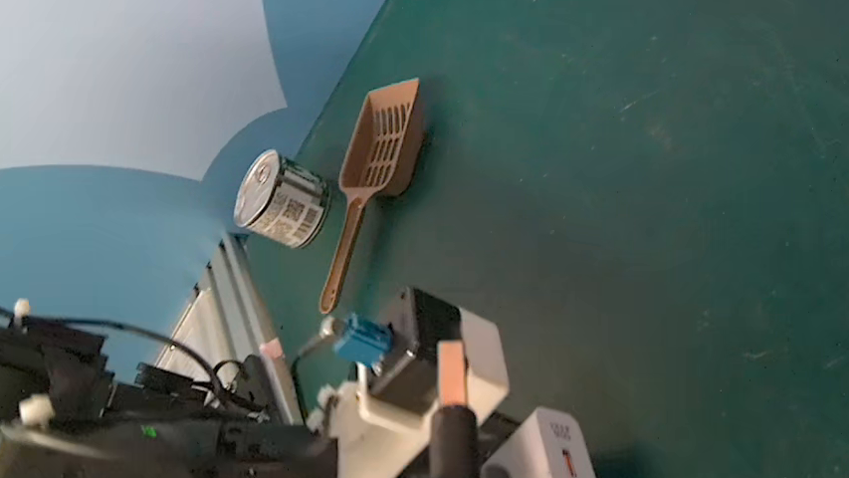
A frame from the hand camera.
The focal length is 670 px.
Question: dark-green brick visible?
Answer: no

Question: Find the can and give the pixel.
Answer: (280, 201)

